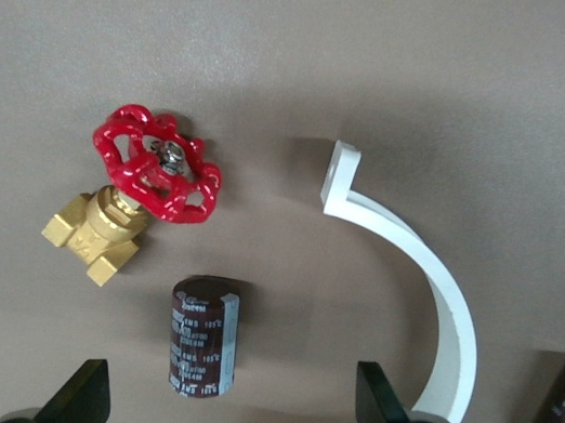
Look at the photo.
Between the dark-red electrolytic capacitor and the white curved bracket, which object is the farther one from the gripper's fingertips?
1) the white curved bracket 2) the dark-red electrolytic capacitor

1

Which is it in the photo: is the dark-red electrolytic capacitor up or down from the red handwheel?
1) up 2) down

2

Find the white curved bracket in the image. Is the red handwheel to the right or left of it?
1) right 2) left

2

